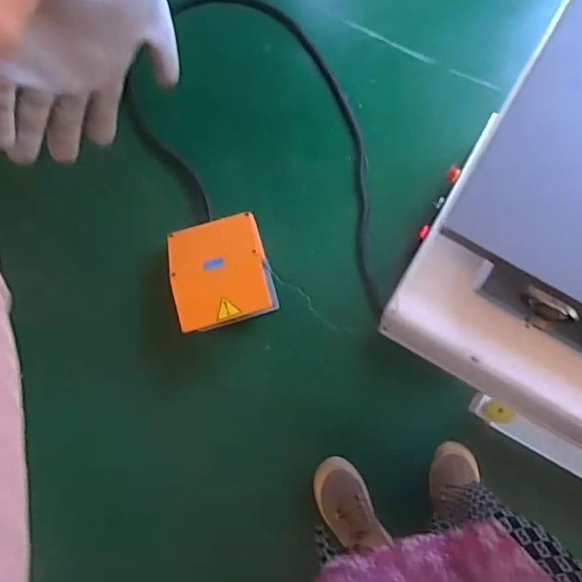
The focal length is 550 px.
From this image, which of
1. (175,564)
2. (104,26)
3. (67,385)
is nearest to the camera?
(104,26)

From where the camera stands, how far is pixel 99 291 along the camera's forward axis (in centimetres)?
108.8

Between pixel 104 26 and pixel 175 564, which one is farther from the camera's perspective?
pixel 175 564

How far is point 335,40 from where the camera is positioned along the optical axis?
1280mm

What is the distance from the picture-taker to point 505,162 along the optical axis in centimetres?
34.7

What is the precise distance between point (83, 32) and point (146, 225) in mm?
866

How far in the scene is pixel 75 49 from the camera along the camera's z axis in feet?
1.095

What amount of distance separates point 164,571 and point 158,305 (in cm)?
53.1

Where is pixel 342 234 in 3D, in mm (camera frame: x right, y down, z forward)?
(119, -122, 1194)

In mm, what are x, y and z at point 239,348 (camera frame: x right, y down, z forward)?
(-102, 125, 1226)

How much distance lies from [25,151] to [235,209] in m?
0.859

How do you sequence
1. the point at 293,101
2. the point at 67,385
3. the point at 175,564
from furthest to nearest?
the point at 293,101
the point at 175,564
the point at 67,385

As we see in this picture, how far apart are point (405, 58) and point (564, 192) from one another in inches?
40.64

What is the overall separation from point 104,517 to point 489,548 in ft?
2.555

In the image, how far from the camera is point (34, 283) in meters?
0.963

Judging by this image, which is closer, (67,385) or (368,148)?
(67,385)

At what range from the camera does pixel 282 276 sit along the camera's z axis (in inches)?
47.05

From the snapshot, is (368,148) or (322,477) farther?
(368,148)

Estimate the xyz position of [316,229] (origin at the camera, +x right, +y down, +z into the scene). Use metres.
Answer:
(0.063, -0.133, 1.205)

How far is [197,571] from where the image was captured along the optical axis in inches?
46.40

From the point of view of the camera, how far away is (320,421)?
124.9 cm

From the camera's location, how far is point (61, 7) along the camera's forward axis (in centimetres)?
31.1

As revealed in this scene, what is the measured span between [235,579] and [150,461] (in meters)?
0.315
